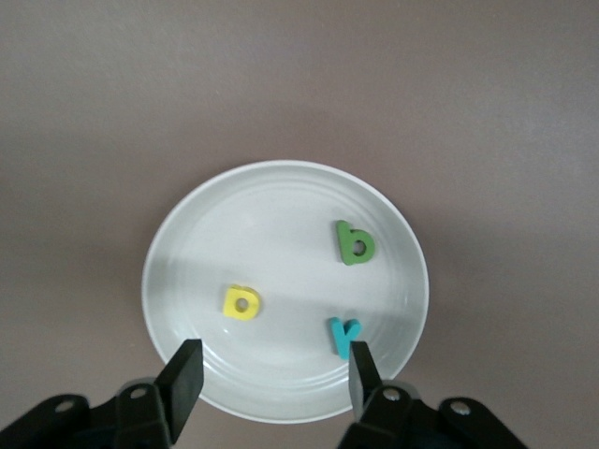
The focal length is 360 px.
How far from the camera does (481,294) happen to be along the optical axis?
28.1 cm

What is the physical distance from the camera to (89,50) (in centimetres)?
23.6

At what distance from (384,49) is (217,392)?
275 mm

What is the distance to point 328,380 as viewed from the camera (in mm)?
287

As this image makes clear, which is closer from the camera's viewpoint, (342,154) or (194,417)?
(342,154)

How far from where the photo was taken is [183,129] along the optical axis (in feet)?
0.816

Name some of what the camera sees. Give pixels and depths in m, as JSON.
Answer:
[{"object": "beige plate", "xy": [281, 207], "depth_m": 0.257}]

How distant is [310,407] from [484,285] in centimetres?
16.6

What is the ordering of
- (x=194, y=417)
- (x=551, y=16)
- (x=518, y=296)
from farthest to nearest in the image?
1. (x=194, y=417)
2. (x=518, y=296)
3. (x=551, y=16)

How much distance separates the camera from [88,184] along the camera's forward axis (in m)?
0.257

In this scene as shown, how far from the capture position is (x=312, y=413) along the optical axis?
0.919ft

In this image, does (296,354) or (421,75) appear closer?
(421,75)

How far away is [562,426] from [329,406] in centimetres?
20.8

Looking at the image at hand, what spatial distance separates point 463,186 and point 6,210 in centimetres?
33.2

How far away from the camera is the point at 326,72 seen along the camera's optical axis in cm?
24.1

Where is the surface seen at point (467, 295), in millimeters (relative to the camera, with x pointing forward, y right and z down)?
(280, 129, 54)

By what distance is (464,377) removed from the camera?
11.72 inches

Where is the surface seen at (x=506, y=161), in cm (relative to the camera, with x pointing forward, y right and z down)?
(25.7, 14.6, -4.6)
